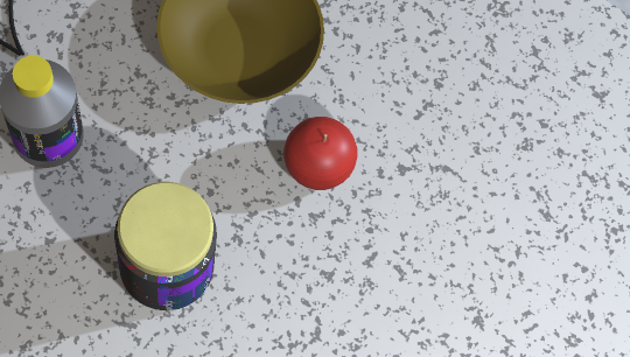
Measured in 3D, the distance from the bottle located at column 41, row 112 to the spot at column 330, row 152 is 23.7 centimeters.
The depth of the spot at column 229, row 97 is 105.7 centimeters.
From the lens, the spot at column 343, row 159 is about 101.7 centimeters away.
